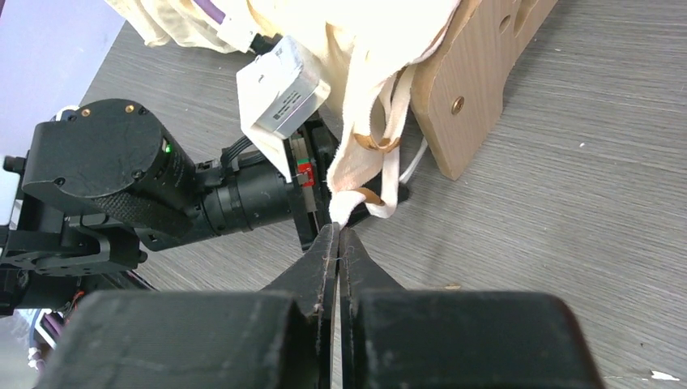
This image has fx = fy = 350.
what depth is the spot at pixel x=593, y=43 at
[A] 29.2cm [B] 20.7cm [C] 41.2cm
A
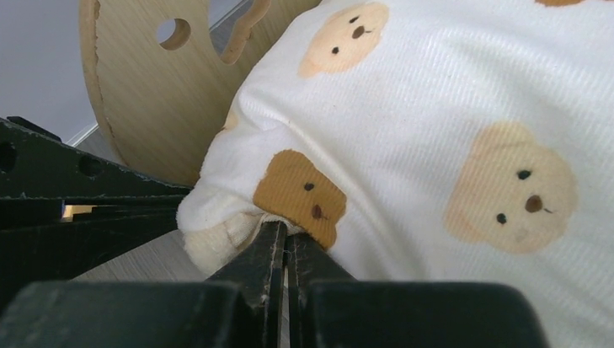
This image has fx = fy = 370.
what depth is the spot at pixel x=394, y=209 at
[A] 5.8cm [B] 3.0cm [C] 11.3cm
C
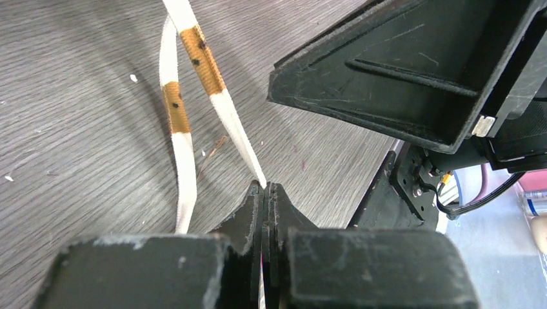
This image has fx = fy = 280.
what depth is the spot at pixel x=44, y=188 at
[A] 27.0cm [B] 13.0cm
B
